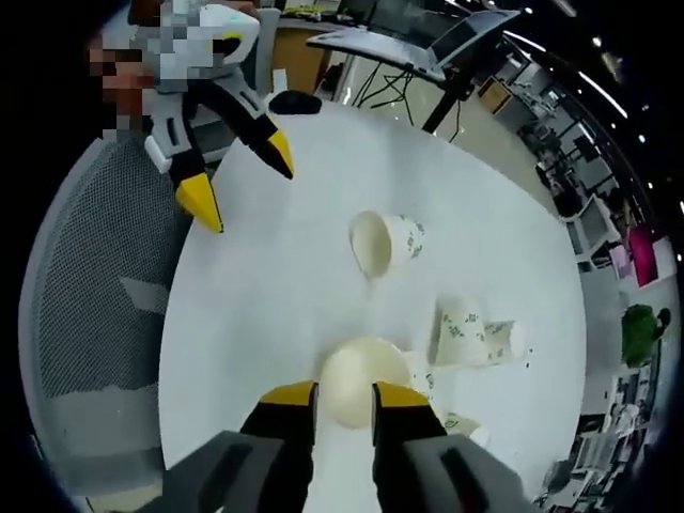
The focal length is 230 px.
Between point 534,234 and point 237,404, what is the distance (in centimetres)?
75.2

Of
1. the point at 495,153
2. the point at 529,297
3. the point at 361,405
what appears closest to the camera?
the point at 361,405

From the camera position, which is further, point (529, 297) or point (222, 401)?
point (529, 297)

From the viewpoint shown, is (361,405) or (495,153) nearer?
(361,405)

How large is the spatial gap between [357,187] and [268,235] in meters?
0.150

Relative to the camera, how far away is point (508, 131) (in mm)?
2587

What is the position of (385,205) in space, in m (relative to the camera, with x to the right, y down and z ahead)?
(0.062, -0.104, 0.321)

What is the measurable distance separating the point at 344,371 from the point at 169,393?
0.690 ft

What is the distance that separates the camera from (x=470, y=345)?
220mm

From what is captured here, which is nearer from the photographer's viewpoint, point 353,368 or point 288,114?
point 353,368

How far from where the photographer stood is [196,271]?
224mm

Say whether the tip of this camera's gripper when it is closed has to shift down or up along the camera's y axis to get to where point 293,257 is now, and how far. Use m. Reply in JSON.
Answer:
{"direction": "up", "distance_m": 0.077}

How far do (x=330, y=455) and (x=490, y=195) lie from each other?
58.7 centimetres

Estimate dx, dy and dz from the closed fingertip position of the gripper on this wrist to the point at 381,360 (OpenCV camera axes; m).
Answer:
(0.019, 0.015, 0.046)

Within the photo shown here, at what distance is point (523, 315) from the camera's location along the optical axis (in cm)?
34.9

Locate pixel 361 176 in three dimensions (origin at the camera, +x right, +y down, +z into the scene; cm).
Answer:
(2.9, -15.4, 32.6)

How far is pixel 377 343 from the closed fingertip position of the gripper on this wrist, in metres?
0.049

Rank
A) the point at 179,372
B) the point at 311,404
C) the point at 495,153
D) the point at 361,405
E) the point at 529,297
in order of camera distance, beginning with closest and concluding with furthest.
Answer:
1. the point at 311,404
2. the point at 361,405
3. the point at 179,372
4. the point at 529,297
5. the point at 495,153

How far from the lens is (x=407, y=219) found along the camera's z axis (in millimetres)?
249

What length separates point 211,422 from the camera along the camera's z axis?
7.04 inches

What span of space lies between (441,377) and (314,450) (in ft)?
0.625

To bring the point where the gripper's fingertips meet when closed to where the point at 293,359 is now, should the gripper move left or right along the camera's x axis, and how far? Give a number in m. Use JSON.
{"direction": "left", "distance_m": 0.066}

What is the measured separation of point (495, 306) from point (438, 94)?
328.8cm

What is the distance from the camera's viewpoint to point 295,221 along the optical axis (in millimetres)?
275

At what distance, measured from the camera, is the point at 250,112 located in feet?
0.509

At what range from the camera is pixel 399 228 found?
0.757 ft

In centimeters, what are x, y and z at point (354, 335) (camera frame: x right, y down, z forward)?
(1.3, 6.9, 25.4)
